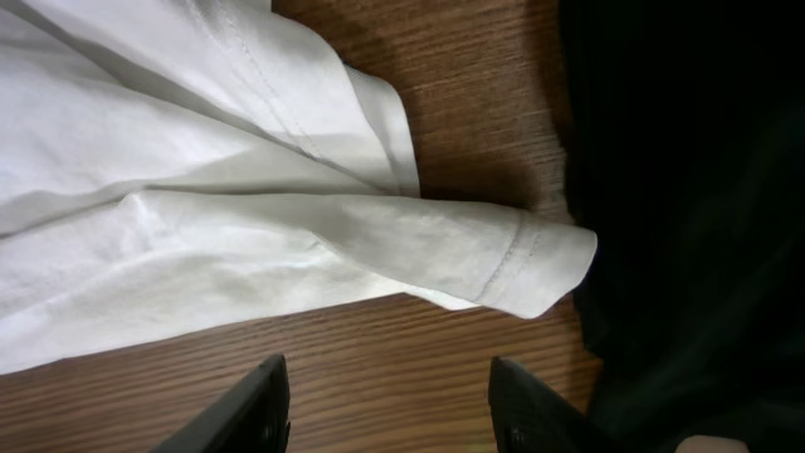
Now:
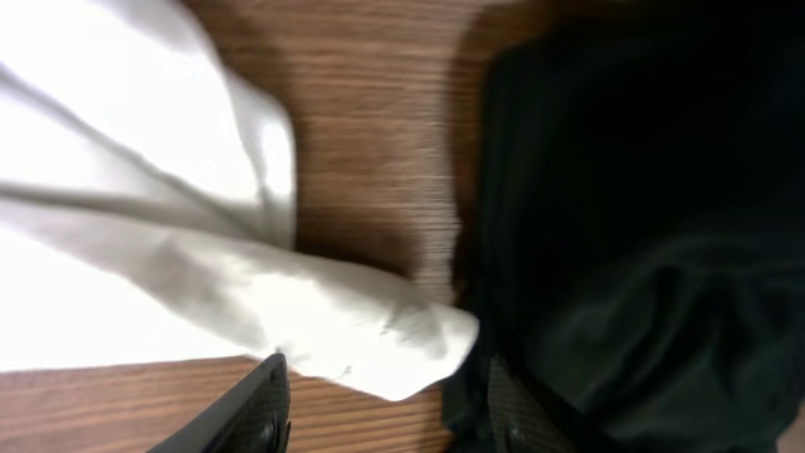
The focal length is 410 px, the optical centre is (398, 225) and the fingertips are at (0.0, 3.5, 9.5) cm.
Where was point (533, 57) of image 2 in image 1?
out of view
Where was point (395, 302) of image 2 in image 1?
[515, 226]
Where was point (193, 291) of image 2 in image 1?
[355, 235]
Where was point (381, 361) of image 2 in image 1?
[513, 276]
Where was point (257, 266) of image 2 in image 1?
[396, 211]
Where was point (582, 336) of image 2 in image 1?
[716, 235]
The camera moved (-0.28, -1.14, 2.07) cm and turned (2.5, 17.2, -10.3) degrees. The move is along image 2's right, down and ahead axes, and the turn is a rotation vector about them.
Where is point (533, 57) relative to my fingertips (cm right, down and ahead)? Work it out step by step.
Match in image 1: out of view, so can't triangulate
Depth ≈ 9.3 cm
Right of the camera = (x - centre x) × depth / focal length = (533 - 398) × 9.3 / 410 = 3.1 cm
Down from the camera = (y - centre y) × depth / focal length = (57 - 225) × 9.3 / 410 = -3.8 cm
From the fingertips = (right, down, depth) - fingertips = (3.1, -3.8, 9.3) - (0.0, 3.5, 9.5) = (3.1, -7.3, -0.2) cm
Between the fingers? no
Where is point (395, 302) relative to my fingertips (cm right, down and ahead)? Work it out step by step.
Match in image 1: (515, 226)
Lens distortion: small
With the camera's turn undone = (515, 226) rotated by (-2.5, -17.2, 10.3) degrees = (386, 253)
Disparity in y = 253 - 302 = -49 px
Pixels from centre = 253 - 225 = 28 px
Depth = (focal length × move down - pixels from centre × move ahead) / disparity = (410 × (-1.14) - 28 × 2.07) / (-49) = (-467.4 - 57.96) / (-49) = -525.36 / (-49) = 10.7 cm
Right of the camera = (x - centre x) × depth / focal length = (395 - 398) × 10.7 / 410 = -0.1 cm
Down from the camera = (y - centre y) × depth / focal length = (302 - 225) × 10.7 / 410 = 2.0 cm
From the fingertips = (right, down, depth) - fingertips = (-0.1, 2.0, 10.7) - (0.0, 3.5, 9.5) = (-0.1, -1.5, 1.2) cm
Between the fingers? no
